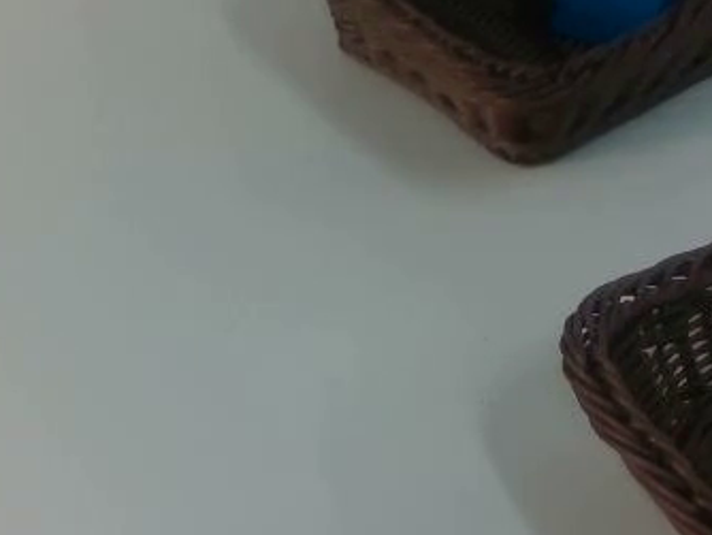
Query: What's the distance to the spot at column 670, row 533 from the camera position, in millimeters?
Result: About 457 millimeters.
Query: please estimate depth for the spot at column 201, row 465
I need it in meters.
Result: About 0.479 meters.
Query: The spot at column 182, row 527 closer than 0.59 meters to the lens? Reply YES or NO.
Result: YES.
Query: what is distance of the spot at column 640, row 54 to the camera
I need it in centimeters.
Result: About 54.7 centimeters.
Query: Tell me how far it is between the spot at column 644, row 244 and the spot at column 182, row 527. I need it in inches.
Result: About 9.1 inches.
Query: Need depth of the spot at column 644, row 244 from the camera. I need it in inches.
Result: About 22.0 inches.
